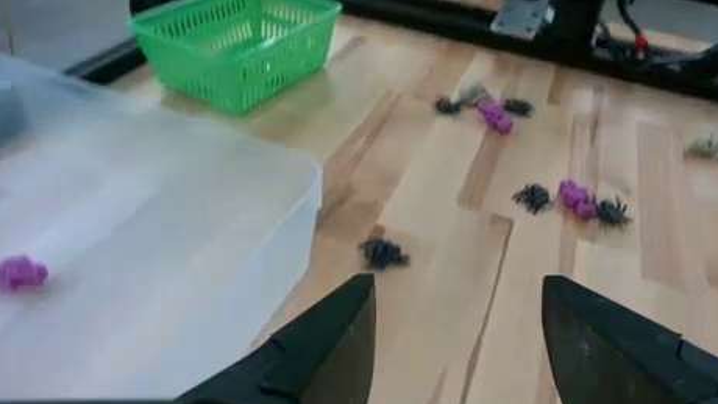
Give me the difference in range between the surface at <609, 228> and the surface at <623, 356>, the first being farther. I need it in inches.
10.7 inches
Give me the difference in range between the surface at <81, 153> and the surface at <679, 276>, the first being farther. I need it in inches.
2.8 inches
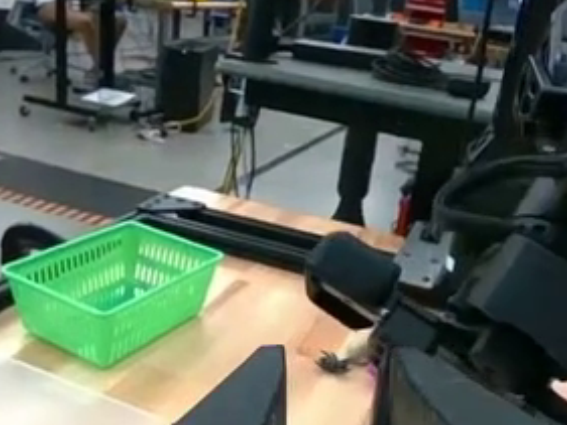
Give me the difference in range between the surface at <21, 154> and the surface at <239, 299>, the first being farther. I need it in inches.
120.7 inches
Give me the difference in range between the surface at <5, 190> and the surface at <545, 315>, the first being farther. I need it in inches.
113.3 inches
